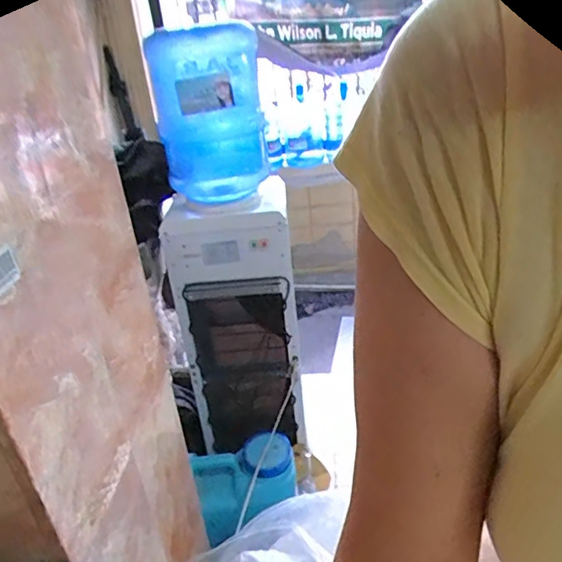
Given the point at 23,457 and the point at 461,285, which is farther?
the point at 23,457

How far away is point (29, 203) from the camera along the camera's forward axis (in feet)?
1.93

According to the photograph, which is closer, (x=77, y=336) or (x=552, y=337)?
(x=552, y=337)

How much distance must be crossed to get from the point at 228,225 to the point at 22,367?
0.80 m

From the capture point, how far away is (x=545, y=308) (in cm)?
19.1

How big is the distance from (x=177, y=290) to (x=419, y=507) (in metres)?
1.12

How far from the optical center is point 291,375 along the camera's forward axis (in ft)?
4.72

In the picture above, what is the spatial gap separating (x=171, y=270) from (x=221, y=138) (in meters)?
0.34

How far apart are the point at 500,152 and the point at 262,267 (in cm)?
111.6

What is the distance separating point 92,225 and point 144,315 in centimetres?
20.4

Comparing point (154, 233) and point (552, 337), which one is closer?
point (552, 337)

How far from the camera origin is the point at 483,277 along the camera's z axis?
19.6cm

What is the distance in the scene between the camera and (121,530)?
0.75 metres

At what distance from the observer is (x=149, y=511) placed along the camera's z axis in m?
0.87

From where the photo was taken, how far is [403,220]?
205 mm

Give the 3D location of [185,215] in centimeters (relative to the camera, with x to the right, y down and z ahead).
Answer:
(-23.8, -16.2, 129.8)

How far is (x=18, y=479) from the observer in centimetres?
55.2

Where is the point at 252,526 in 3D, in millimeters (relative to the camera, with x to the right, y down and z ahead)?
(-58, 501, 1068)

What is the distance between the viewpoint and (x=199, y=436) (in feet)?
5.11

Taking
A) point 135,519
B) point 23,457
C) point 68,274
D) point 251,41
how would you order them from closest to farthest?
point 23,457 → point 68,274 → point 135,519 → point 251,41

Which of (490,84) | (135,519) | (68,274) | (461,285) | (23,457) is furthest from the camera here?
(135,519)

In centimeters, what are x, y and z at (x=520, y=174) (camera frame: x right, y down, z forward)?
(8.3, -3.7, 18.1)

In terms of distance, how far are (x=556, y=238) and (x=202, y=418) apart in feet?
4.62
